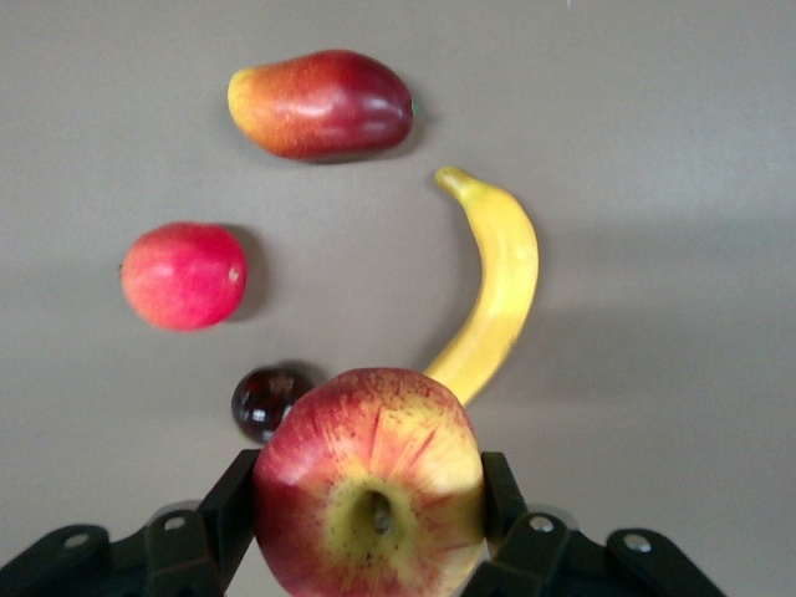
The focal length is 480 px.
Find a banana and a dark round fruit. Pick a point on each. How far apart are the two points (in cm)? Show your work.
Banana: at (465, 366), depth ≈ 33.1 cm
Dark round fruit: at (266, 394), depth ≈ 33.2 cm
Offset across the image ≈ 13.8 cm
Depth offset = 33.2 - 33.1 = 0.1 cm
Distance = √(offset across the image² + depth offset²) = √(13.8² + 0.1²) = 13.8 cm
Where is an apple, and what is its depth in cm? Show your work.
Pixel: (368, 475)
Opposite edges: (254, 482), (483, 482)
Apparent size = 483 - 254 = 229 px
Physical size ≈ 6.4 cm
Depth = focal length · physical size / apparent size = 480 · 6.4 / 229 = 13.4 cm
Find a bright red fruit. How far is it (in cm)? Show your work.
Pixel: (183, 270)
Opposite edges: (121, 276), (245, 276)
Apparent size = 245 - 121 = 124 px
Physical size ≈ 7.7 cm
Depth = focal length · physical size / apparent size = 480 · 7.7 / 124 = 29.8 cm
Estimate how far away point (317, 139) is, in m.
0.30
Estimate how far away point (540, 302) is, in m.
0.36
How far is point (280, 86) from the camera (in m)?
0.29
